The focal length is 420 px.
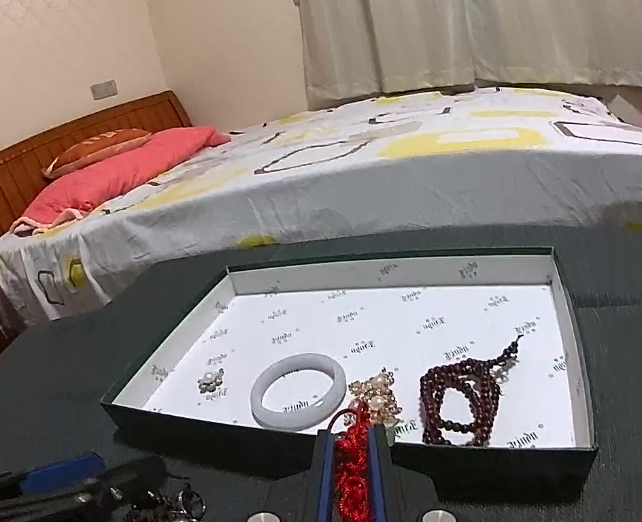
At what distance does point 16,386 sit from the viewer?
420mm

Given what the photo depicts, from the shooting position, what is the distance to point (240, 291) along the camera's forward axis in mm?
452

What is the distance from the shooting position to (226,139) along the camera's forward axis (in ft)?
5.908

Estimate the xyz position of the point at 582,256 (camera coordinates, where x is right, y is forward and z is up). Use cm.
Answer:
(27.6, 38.4, 1.6)

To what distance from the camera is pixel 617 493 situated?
0.475 ft

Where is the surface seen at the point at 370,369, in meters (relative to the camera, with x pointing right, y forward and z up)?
(0.035, 0.287, -0.077)

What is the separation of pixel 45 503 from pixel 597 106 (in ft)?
5.636

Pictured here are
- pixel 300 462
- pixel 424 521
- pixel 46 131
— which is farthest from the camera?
pixel 46 131

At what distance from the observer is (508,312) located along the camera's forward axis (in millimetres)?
304

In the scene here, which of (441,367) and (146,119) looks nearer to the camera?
(441,367)

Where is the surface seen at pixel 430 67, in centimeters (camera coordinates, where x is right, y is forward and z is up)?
(46.4, 169.7, 89.4)

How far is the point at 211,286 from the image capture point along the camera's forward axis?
1.393ft

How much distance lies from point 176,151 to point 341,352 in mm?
1467

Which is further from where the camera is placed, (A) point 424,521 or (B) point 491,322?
(B) point 491,322

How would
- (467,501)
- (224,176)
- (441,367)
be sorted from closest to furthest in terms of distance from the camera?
(467,501) < (441,367) < (224,176)

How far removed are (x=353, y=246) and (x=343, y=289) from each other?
6.17 inches

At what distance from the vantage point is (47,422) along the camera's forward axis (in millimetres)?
332

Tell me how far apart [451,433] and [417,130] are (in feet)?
2.321

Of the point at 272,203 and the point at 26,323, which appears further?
the point at 26,323

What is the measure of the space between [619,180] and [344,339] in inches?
16.55

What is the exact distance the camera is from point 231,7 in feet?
6.364

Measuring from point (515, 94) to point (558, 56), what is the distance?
0.356 metres

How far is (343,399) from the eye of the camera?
0.265 meters
